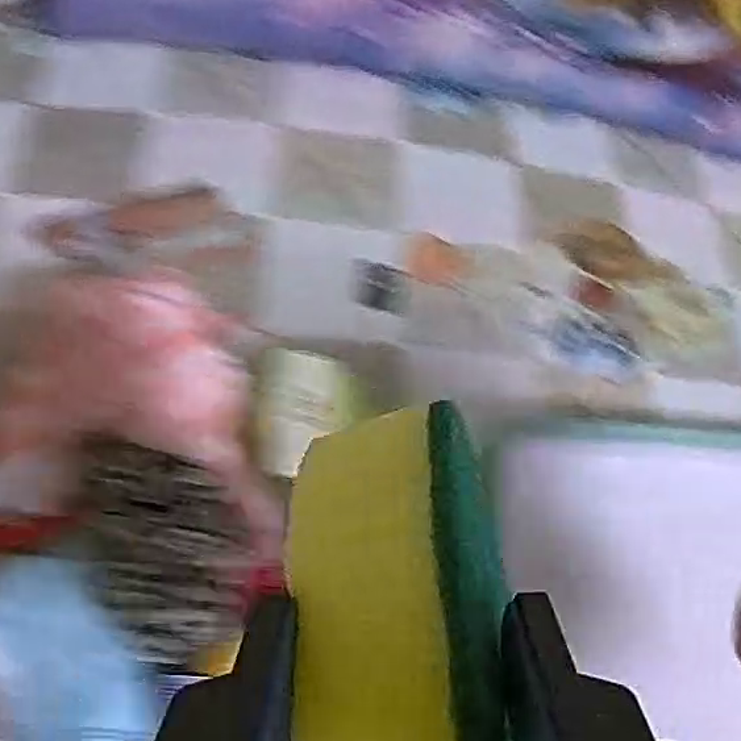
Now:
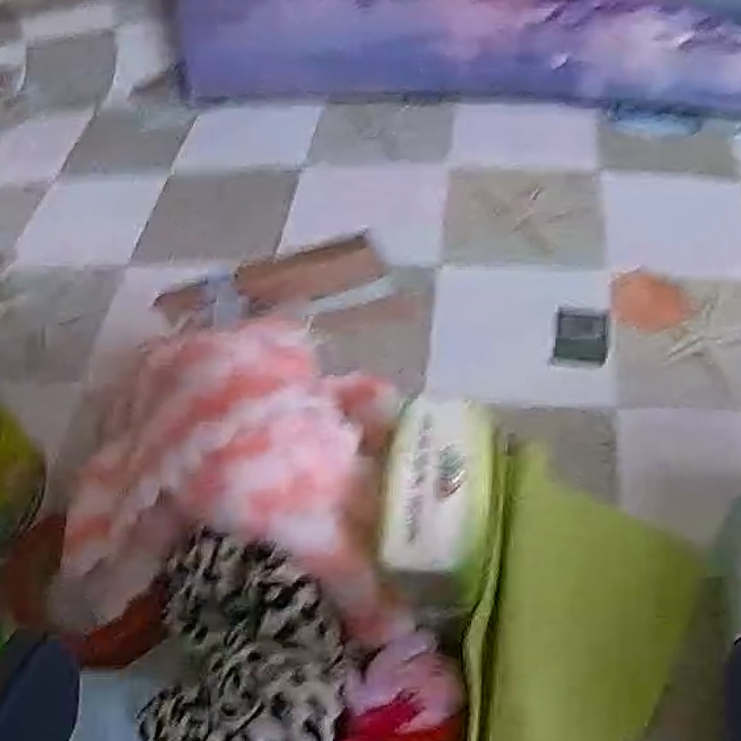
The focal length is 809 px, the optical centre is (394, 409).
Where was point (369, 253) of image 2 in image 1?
[212, 200]
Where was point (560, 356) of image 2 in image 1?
[360, 300]
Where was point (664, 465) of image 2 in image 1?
[438, 391]
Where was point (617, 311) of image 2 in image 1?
[406, 266]
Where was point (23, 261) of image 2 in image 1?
out of view
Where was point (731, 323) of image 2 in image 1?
[492, 282]
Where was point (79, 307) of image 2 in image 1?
out of view
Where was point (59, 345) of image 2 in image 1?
out of view
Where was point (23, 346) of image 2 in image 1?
out of view
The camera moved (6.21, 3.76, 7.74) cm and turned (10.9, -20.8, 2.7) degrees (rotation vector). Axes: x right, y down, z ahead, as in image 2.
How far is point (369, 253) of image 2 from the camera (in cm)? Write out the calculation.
Match in image 1: (212, 200)
Lens distortion: too large to triangulate
Depth ≈ 32.4 cm
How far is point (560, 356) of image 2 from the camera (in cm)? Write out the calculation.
Match in image 1: (360, 300)
Lens distortion: small
With the camera's turn undone = (360, 300) rotated by (-10.9, 20.8, -2.7) degrees = (661, 449)
Shift in x = 661 - 560 = 101 px
Pixels from centre = 661 - 394 = 267 px
Depth = (focal length * move right - pixels from centre * move ahead) / shift = (809 * 6.21 - 267 * 7.74) / 101 = (5023.89 - 2066.58) / 101 = 2957.31 / 101 = 29.3 cm
